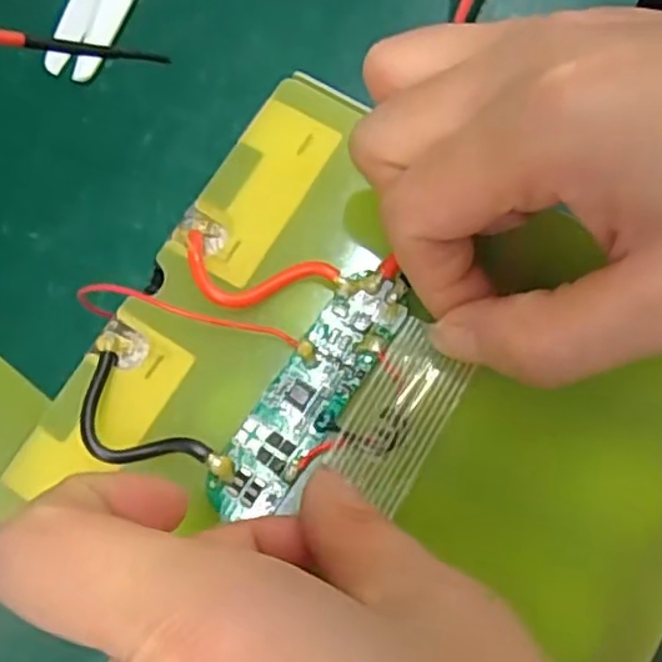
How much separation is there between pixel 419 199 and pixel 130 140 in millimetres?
162

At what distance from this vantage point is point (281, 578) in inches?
4.38

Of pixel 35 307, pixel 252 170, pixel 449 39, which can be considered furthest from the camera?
pixel 35 307

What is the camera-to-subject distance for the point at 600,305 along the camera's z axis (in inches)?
5.78

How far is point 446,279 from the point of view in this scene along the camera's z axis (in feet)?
0.54

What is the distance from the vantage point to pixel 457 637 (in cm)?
11.1

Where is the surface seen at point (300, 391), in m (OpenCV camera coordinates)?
(-0.008, 0.014, 0.177)

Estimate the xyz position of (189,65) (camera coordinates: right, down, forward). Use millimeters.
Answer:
(-55, -101, 284)

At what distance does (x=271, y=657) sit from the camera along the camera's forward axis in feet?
0.33

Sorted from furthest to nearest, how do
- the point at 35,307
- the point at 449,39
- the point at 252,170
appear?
the point at 35,307 → the point at 252,170 → the point at 449,39

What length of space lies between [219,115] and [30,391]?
0.12 metres

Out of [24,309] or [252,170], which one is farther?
[24,309]

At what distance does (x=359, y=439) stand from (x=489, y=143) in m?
0.07

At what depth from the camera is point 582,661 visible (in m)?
0.17

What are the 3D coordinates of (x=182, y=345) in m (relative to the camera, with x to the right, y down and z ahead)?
(-0.037, 0.004, 0.184)

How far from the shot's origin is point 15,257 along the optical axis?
26.8cm

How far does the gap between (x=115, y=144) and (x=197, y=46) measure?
4.9 cm

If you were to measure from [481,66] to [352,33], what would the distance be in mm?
147

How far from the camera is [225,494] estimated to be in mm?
172

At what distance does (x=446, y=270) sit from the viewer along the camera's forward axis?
0.536 ft

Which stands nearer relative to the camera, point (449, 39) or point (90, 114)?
point (449, 39)

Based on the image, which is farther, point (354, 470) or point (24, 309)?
point (24, 309)
